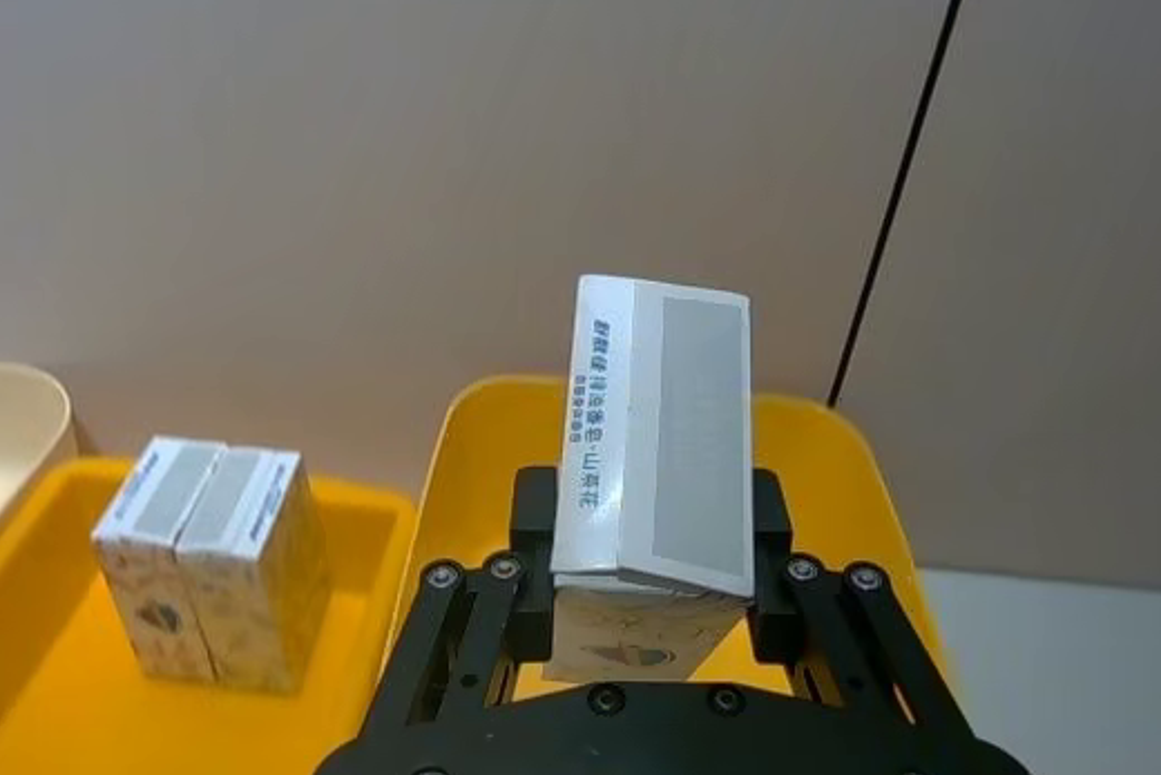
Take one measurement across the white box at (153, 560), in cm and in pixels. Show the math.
True span ≈ 10.8 cm
Edge pixels: (148, 671), (160, 439)
Span in pixels = sqrt((160 - 148)^2 + (671 - 439)^2) = 232 px
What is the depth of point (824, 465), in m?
0.445
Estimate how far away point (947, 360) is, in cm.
43.0
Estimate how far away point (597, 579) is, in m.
0.147
